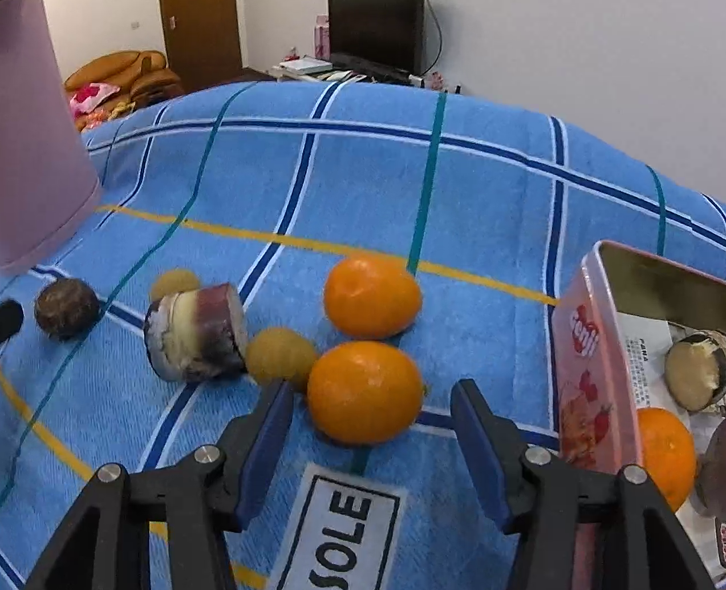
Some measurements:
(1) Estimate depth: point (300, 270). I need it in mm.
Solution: Somewhere near 181 mm.
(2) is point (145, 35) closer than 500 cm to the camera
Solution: yes
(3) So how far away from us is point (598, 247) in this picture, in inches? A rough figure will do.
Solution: Roughly 5 in.
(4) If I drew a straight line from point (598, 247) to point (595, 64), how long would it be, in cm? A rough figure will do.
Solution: About 119 cm, straight-line.
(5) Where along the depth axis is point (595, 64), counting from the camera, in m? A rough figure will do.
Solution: Approximately 0.78 m.
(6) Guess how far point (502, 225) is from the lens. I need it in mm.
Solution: Depth: 183 mm.
